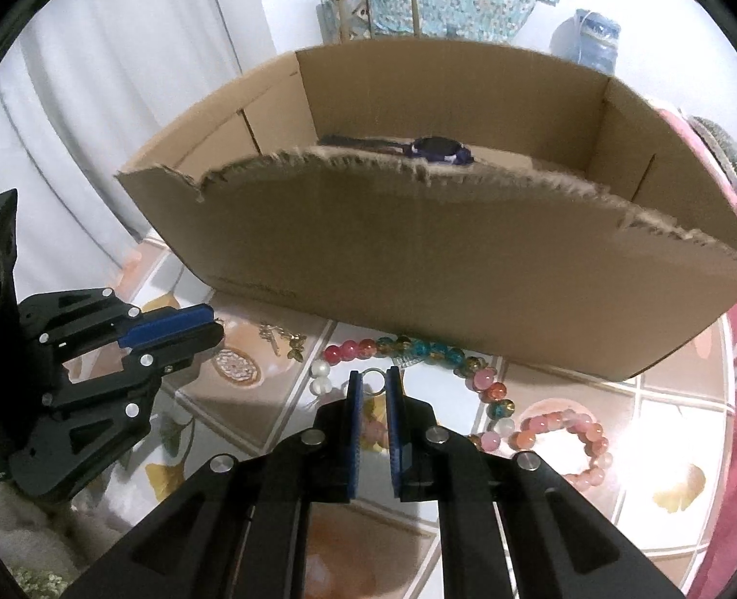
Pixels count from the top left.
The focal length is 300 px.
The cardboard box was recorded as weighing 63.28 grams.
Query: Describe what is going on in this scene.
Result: Black gripper jaws reach toward a small ring on a surface with a tile and leaf pattern. Strings of colourful beads lie nearby, and a brown cardboard box with a rough edge sits behind them. Another black gripper is visible at the left, with a pale curtain behind it.
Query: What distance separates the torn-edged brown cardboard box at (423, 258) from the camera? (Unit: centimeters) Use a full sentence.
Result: From where the picture was taken, the torn-edged brown cardboard box at (423, 258) is about 9.4 centimeters away.
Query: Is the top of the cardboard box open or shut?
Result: Open
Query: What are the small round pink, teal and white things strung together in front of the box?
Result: They are beads on a string, like a bracelet or necklace.
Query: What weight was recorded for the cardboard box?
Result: 63.28 grams
